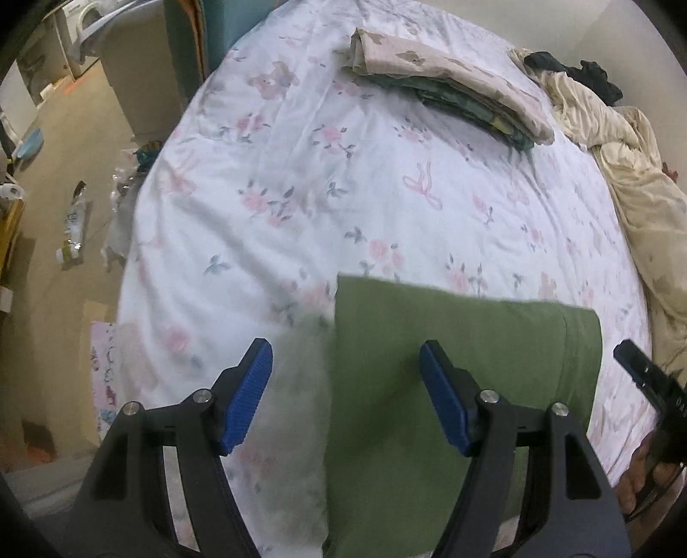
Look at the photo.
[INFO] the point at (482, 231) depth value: 26.1 cm
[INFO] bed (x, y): (301, 206)
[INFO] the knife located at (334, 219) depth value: Not in the image
